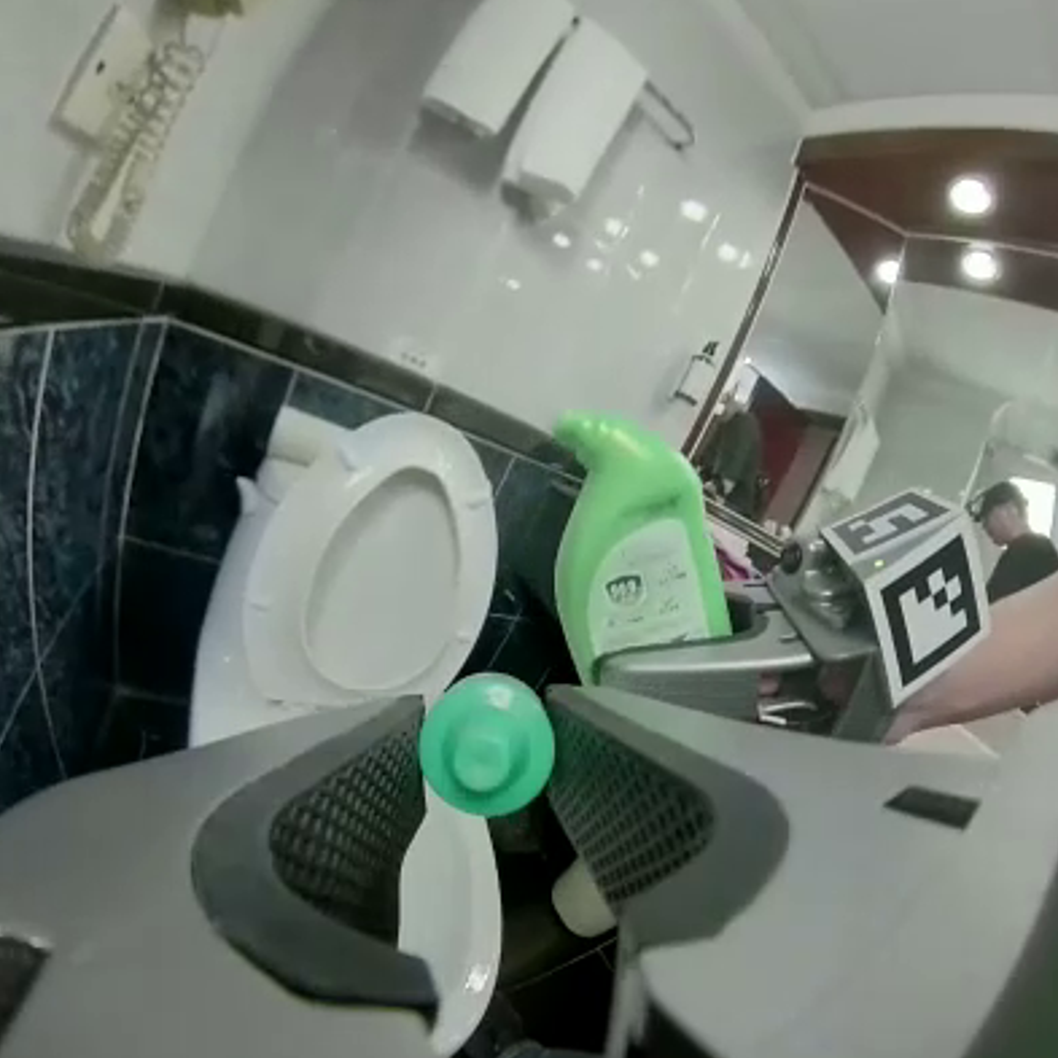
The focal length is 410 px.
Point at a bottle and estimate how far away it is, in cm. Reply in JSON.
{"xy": [636, 558], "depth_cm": 18.0}
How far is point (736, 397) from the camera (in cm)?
102.8
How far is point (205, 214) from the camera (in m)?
0.482
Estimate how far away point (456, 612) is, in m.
0.602
